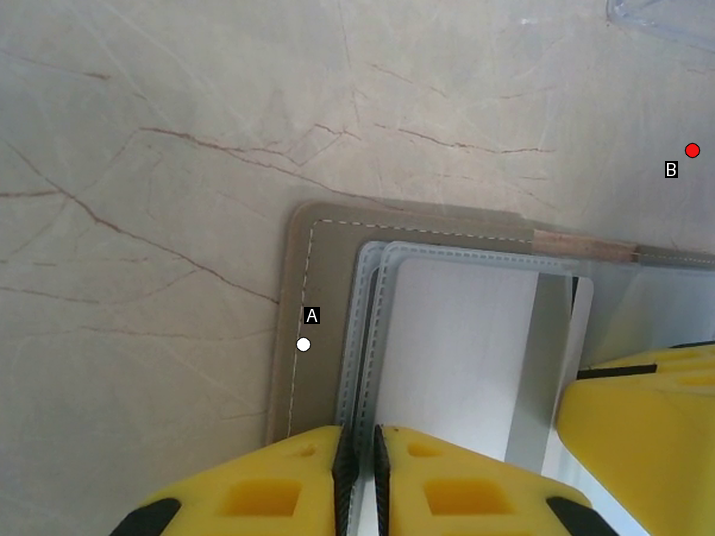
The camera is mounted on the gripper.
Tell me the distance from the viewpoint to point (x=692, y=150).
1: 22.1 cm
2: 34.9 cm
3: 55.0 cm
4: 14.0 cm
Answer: 4
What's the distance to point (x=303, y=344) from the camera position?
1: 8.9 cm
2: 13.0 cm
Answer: 1
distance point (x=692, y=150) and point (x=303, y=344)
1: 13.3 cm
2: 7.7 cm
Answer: 1
